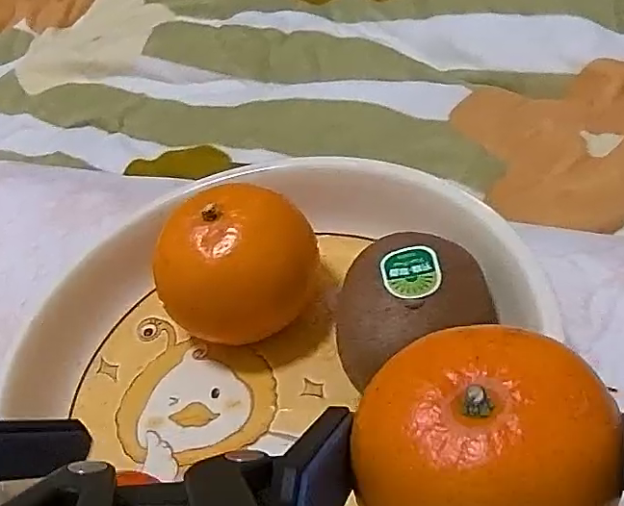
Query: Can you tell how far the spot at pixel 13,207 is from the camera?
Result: 0.393m
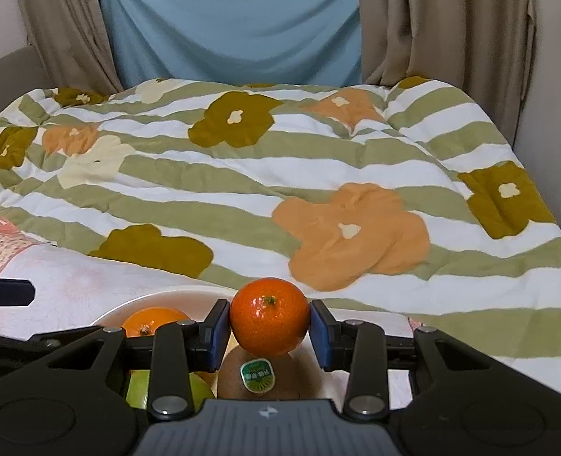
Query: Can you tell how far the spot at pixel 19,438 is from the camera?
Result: 0.035m
